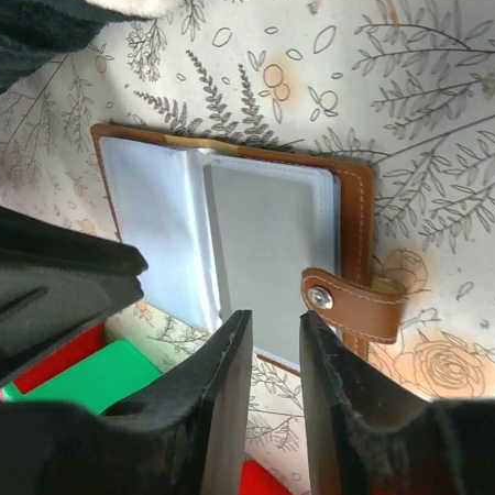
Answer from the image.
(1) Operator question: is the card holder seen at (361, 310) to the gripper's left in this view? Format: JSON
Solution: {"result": false}
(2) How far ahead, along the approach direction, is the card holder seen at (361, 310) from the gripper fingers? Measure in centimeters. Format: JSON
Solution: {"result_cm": 1.2}
